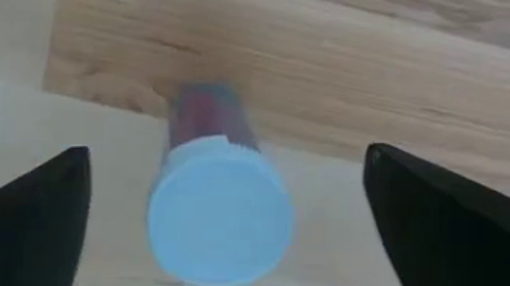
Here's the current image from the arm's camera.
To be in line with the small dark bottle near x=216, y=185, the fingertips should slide 0.004 metres left.
